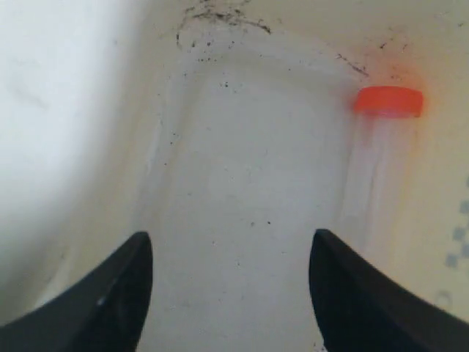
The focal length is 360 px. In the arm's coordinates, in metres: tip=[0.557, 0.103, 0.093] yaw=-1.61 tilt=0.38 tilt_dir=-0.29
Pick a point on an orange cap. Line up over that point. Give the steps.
Orange cap: pixel (388, 100)
Spot straight below the gripper: (217, 216)
Offset right in the picture ≈ 0.097 m
Offset up in the picture ≈ 0.070 m
Picture right, in the arm's axes = (cos(yaw), sin(yaw)) = (cos(-1.61), sin(-1.61)) = (-0.039, -0.999)
Picture up, in the arm's axes = (-sin(yaw), cos(yaw)) = (0.999, -0.039)
Move = offset right × picture right + offset up × picture up = 0.097 × (-0.039, -0.999) + 0.070 × (0.999, -0.039) = (0.066, -0.100) m
New position = tip + move = (0.557, 0.103) + (0.066, -0.100) = (0.623, 0.003) m
Length of the move = √(0.066² + (-0.100)²) = 0.120 m
Lined up before the move (within 0.02 m)? 0.120 ≥ 0.02, so no
